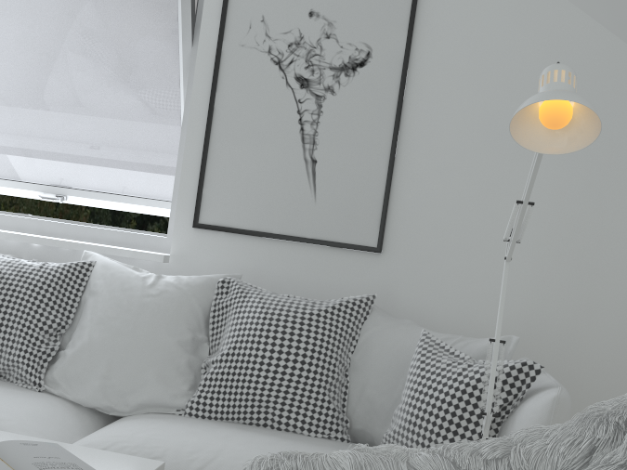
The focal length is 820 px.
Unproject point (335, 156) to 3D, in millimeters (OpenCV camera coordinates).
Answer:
(81, -289, 3063)

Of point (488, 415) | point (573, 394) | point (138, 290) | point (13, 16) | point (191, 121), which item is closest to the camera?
point (488, 415)

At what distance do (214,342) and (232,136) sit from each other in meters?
0.86

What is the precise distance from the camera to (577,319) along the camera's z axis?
9.66ft

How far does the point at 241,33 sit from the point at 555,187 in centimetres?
128

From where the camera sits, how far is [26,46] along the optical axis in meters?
3.46

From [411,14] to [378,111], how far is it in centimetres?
37

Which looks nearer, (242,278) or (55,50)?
(242,278)

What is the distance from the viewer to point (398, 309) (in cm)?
302

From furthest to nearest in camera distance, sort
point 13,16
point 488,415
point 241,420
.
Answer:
point 13,16
point 241,420
point 488,415

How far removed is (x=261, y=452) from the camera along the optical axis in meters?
2.17

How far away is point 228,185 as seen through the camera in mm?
3113

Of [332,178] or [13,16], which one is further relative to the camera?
[13,16]

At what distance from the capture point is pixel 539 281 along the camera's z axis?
2965mm

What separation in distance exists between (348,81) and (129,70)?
0.97 meters

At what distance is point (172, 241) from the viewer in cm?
314

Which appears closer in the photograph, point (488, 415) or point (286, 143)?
point (488, 415)

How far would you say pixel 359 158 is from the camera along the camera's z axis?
3.05 meters

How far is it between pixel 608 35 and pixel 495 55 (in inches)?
15.2

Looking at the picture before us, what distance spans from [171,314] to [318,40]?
1177 millimetres

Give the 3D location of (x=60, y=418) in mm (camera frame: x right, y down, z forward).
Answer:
(-745, 540, 2375)

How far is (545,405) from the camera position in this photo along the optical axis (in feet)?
6.38

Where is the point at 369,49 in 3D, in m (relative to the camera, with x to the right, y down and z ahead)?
(0.20, -0.68, 3.06)
